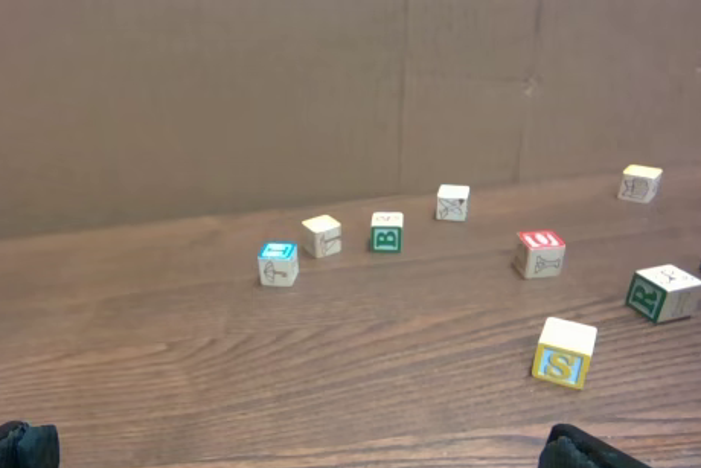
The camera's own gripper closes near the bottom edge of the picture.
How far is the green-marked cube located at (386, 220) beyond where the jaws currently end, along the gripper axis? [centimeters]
39.7 centimeters
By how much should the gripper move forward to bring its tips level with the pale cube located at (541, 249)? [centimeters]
31.5 centimeters
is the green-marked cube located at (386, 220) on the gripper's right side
yes
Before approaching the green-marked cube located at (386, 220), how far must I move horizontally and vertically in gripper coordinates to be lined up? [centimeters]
10.8 centimeters to the right, 9.6 centimeters down
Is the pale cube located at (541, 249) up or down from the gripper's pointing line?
down
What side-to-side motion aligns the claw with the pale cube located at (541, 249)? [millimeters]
224 millimeters to the right
